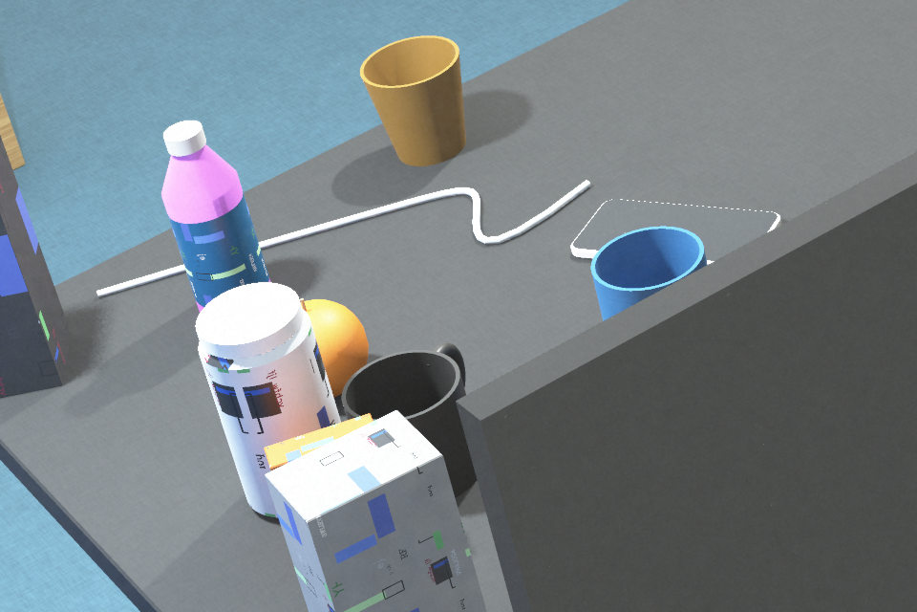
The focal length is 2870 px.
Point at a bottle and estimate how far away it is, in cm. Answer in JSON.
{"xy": [209, 216], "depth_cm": 215.8}
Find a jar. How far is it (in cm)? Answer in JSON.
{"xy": [263, 377], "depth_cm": 190.9}
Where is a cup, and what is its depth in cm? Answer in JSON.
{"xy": [418, 98], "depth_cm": 230.0}
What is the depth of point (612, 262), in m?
2.03
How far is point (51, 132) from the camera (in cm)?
464.5
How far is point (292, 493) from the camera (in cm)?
169.7
